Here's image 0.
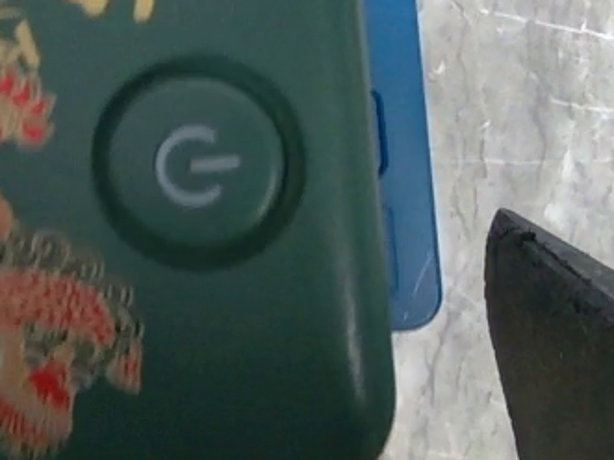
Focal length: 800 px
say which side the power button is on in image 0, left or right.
left
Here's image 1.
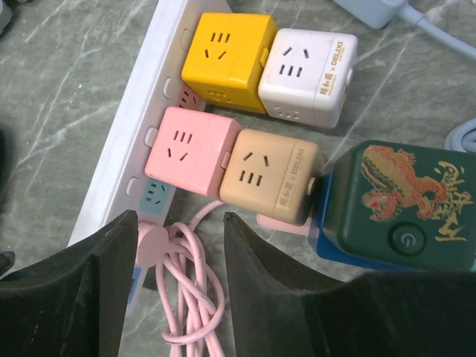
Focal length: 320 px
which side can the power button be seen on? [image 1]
right
